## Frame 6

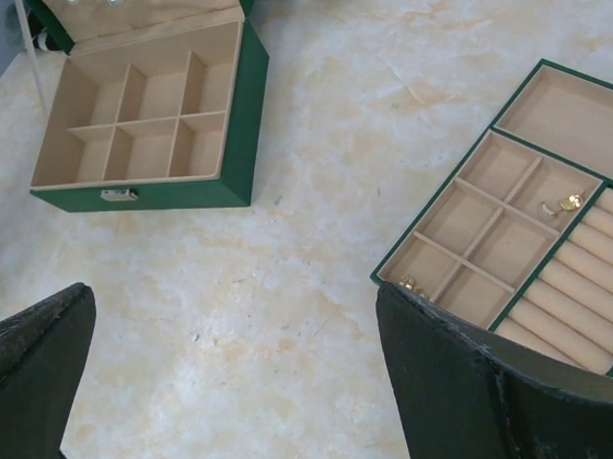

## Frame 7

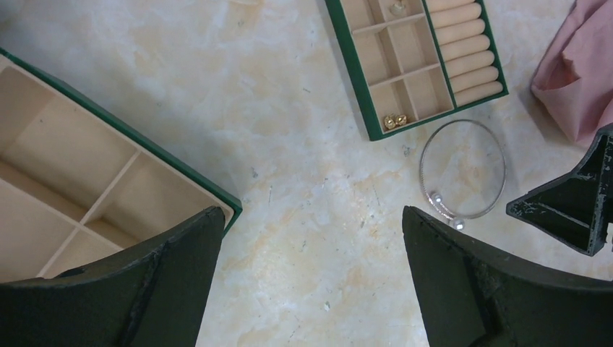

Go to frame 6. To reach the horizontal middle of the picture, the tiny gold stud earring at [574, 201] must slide left.
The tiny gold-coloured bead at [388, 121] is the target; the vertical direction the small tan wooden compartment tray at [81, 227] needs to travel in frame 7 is up.
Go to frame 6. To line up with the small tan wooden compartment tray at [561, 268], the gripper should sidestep right.
